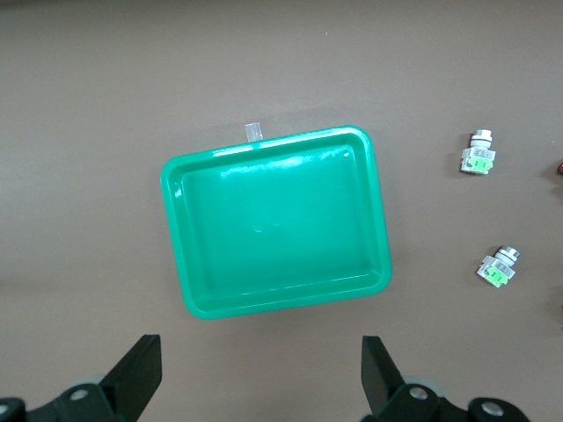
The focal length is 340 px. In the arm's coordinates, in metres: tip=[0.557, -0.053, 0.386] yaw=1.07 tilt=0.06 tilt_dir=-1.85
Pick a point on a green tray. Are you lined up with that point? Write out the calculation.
Green tray: pixel (276, 223)
Spot straight below the gripper: (292, 228)
Error right in the picture ~ -0.026 m
Error up in the picture ~ 0.008 m
Picture right, in the arm's axes = (cos(yaw), sin(yaw)) = (cos(1.07), sin(1.07)) = (0.480, 0.877)
Picture up, in the arm's axes = (-sin(yaw), cos(yaw)) = (-0.877, 0.480)
Move = error right * picture right + error up * picture up = -0.026 * (0.480, 0.877) + 0.008 * (-0.877, 0.480) = (-0.019, -0.019) m
New position = tip + move = (0.557, -0.053) + (-0.019, -0.019) = (0.538, -0.072) m
Distance to move = sqrt((-0.019)**2 + (-0.019)**2) = 0.027 m
Lined up (within 0.02 m)? 0.027 >= 0.02, so no
